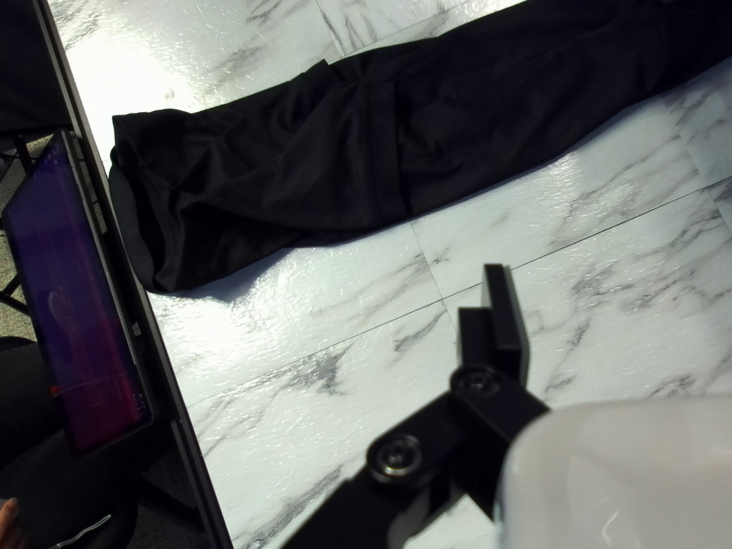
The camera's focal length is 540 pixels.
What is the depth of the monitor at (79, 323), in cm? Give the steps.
Real span ≈ 35.6 cm
Edge pixels: (35, 164), (113, 441)
Apparent span = sqrt((113 - 35)^2 + (441 - 164)^2) = 288 px
Depth = focal length * real span / apparent span = 540 * 35.6 / 288 = 66.8 cm
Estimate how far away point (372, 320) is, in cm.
58.4
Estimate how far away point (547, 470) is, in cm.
7.1
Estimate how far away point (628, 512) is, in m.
0.065
